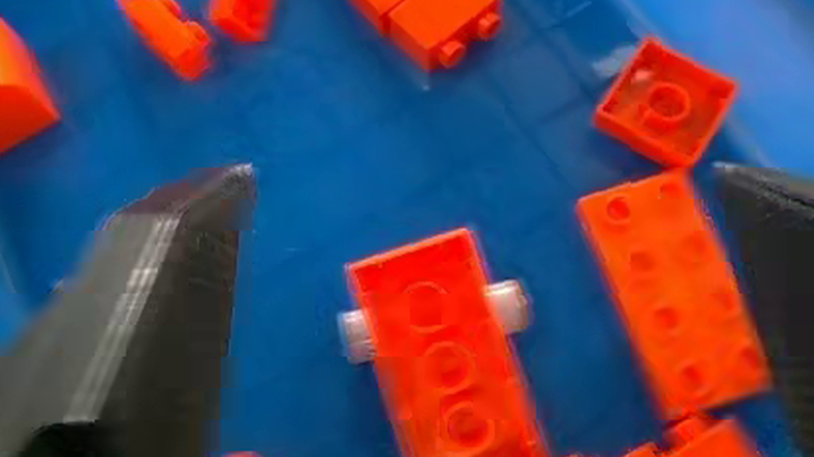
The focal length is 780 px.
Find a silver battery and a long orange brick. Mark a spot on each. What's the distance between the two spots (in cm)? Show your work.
Silver battery: pixel (505, 298), depth ≈ 18.0 cm
Long orange brick: pixel (446, 361), depth ≈ 17.1 cm
Offset in the image plane ≈ 1.9 cm
Depth offset = 18.0 − 17.1 = 0.9 cm
Straight-line distance = √(offset in the image plane² + depth offset²) = √(1.9² + 0.9²) = 2.1 cm
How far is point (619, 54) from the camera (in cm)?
22.0
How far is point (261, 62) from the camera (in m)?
0.23
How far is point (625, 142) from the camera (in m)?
0.21
